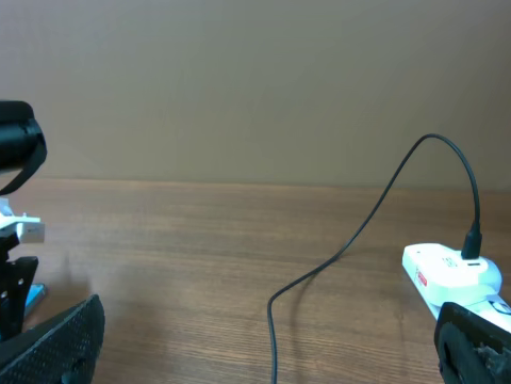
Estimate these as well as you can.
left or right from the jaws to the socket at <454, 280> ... right
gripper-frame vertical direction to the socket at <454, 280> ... down
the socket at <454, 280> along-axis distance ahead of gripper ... 174mm
